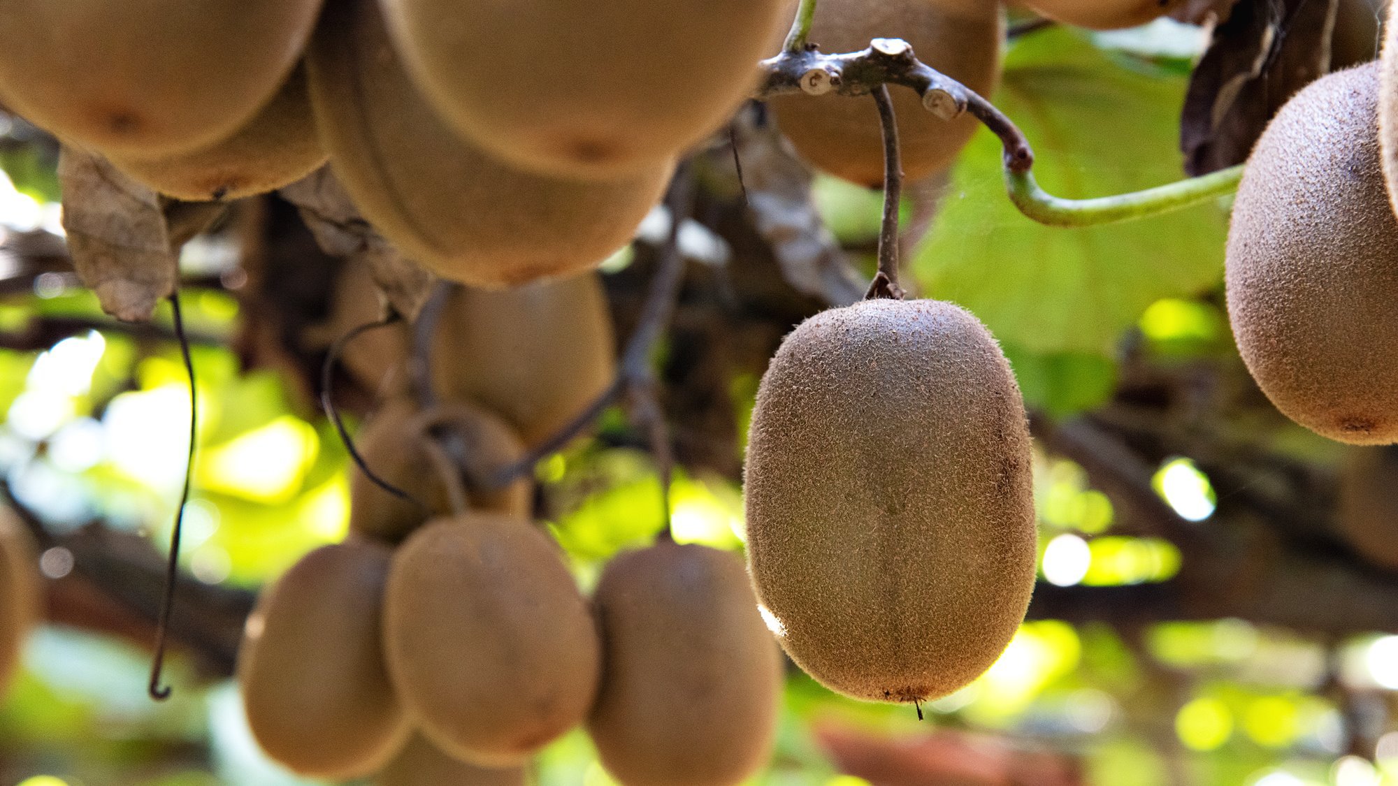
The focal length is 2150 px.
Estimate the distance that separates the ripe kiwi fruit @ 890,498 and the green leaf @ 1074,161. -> 7.0 inches
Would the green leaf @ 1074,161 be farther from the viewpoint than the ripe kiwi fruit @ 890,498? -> Yes
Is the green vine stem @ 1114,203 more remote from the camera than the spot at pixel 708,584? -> No
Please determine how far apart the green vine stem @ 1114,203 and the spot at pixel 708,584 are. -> 6.6 inches
